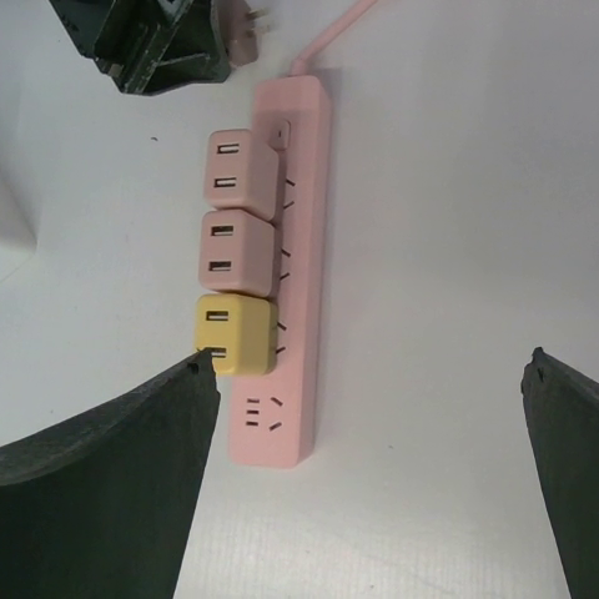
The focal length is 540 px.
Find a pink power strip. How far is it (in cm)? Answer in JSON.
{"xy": [273, 398], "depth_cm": 30.1}
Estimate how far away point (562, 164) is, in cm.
30.7
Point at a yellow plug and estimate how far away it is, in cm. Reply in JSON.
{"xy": [233, 317], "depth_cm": 26.2}
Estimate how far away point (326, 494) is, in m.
0.314
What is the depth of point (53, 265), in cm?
38.0
